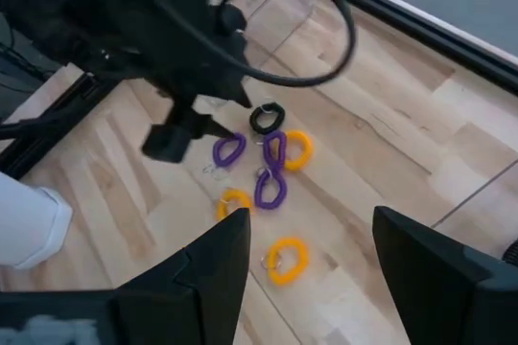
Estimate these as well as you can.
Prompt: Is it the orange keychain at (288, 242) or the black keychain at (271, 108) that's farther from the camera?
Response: The black keychain

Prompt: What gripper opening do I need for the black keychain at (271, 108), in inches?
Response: 2.0 inches

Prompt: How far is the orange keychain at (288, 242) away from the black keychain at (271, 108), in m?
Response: 0.190 metres

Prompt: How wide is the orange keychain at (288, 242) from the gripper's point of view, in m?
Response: 0.051 metres

